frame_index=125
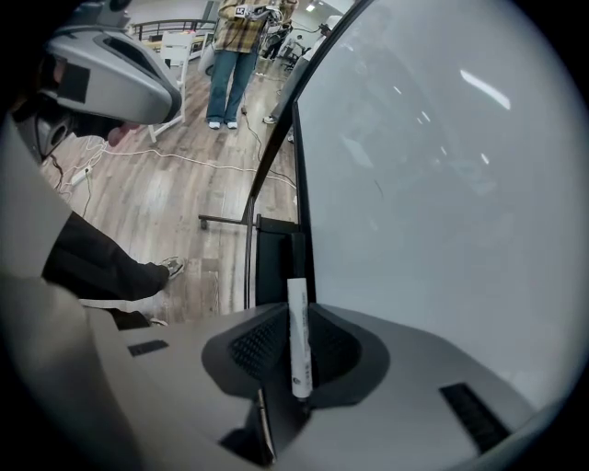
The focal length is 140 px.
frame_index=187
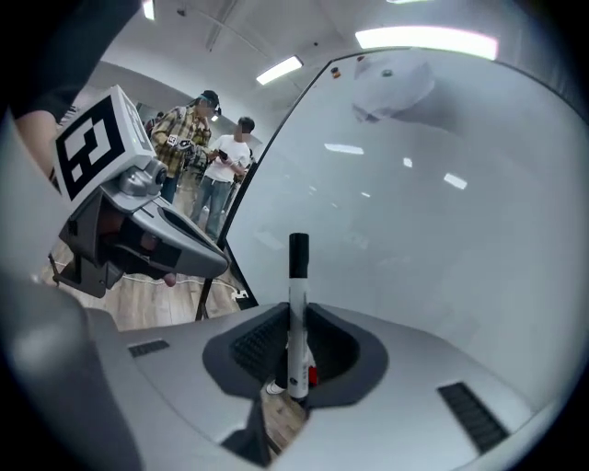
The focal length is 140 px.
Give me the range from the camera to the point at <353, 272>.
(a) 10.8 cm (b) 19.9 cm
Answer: (b)
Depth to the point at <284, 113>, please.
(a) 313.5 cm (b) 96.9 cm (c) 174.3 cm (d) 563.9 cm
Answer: (a)
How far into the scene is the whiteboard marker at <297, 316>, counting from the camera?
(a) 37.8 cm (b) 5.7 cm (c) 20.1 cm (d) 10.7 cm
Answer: (d)
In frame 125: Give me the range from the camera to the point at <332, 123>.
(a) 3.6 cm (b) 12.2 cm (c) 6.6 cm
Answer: (b)
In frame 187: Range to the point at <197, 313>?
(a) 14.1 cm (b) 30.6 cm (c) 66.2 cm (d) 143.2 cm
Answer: (c)
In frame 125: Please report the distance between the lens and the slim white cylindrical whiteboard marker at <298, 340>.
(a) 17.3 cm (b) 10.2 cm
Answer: (b)
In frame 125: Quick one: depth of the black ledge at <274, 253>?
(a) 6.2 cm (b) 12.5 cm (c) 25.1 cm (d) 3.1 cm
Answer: (b)
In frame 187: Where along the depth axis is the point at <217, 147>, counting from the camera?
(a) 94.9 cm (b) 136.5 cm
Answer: (b)
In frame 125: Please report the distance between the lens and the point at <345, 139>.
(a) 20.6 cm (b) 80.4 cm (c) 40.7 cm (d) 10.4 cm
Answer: (d)
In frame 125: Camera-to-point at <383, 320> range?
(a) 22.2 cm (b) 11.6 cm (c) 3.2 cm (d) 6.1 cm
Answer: (d)
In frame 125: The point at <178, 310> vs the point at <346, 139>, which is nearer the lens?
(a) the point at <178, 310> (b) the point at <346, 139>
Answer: (b)
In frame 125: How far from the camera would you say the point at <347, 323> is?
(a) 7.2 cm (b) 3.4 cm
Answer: (a)
